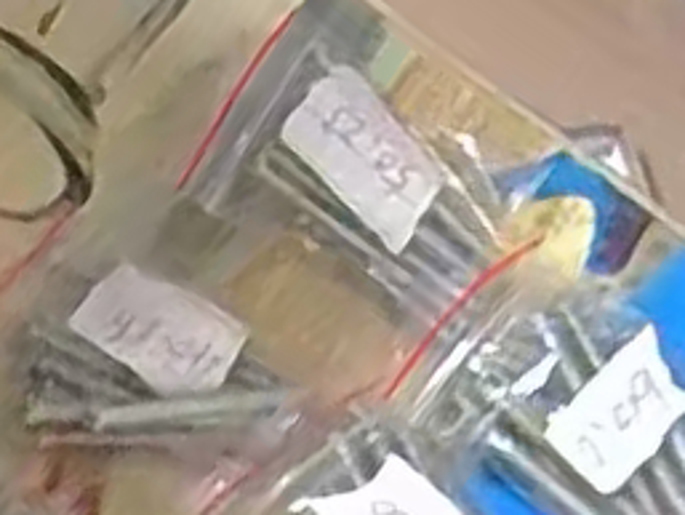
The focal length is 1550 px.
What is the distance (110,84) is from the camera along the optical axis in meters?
0.327

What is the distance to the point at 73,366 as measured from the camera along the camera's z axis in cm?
29.3

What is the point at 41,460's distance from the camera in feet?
0.935

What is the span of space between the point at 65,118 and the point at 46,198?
0.064 ft

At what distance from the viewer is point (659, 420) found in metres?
0.293

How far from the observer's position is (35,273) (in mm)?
304

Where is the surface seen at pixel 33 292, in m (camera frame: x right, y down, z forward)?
(-0.061, 0.007, 0.302)

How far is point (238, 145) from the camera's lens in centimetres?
31.1

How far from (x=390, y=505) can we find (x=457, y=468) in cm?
2.2

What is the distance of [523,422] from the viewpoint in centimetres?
29.3

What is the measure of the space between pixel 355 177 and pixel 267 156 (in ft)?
0.059

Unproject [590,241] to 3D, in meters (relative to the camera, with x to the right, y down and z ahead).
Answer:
(0.049, -0.003, 0.327)

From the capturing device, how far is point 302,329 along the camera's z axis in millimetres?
304

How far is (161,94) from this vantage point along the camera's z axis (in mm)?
323

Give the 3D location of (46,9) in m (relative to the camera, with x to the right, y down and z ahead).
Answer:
(-0.065, -0.055, 0.338)

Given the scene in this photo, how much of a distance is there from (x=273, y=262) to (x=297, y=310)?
1.1 cm
